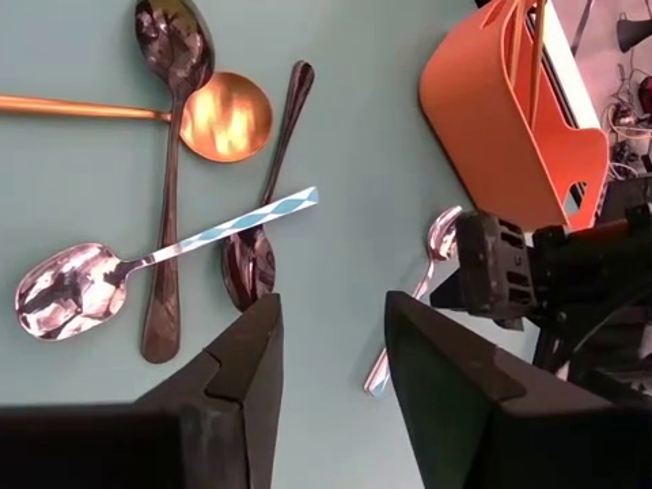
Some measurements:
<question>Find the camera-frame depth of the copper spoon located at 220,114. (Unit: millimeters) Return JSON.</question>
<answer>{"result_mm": 228}</answer>
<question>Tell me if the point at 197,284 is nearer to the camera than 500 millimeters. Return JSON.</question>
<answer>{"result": true}</answer>
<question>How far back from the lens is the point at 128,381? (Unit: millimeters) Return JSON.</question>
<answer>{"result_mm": 206}</answer>
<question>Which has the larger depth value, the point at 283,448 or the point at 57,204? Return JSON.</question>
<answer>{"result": "point at 283,448"}</answer>
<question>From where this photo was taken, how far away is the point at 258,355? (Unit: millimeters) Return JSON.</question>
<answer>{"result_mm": 71}</answer>
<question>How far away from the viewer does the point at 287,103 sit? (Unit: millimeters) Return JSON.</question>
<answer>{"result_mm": 282}</answer>
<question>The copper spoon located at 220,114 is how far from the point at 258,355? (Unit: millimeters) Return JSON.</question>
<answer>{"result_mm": 185}</answer>
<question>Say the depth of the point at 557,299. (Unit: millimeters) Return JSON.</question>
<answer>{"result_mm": 260}</answer>
